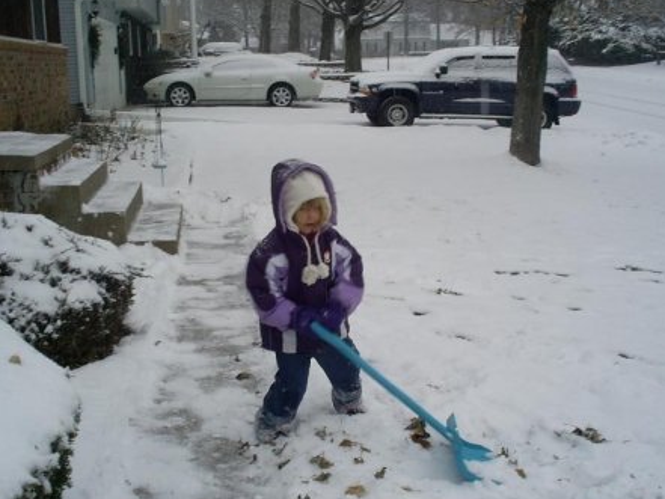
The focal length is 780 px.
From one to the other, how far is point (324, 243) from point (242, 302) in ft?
6.30

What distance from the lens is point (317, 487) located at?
3.06 meters

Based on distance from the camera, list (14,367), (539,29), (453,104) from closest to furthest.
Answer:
(14,367) → (539,29) → (453,104)

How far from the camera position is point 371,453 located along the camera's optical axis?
132 inches

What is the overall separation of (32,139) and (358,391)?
4.35m

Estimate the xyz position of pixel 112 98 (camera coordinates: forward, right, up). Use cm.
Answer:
(1966, -554, 379)

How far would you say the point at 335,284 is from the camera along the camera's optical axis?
3.50 m

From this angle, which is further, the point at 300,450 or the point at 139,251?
the point at 139,251

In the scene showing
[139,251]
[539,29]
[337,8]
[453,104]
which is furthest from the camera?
[337,8]

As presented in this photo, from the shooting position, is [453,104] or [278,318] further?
[453,104]

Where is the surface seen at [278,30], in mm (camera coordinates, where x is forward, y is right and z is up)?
(75435, -5226, 21027)

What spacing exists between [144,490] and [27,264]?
146 centimetres

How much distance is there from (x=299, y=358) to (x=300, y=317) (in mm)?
276

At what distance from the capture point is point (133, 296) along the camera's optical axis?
182 inches

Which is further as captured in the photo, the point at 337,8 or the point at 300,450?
the point at 337,8

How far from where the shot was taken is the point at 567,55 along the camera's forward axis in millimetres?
40312

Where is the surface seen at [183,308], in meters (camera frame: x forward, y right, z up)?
(5.14, -0.99, -0.39)

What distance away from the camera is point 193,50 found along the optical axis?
28.9 meters

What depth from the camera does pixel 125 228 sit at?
6085mm

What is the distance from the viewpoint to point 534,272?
631cm

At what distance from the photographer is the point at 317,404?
386 cm

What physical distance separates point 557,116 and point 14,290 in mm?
14234

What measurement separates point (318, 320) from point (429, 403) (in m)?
0.79
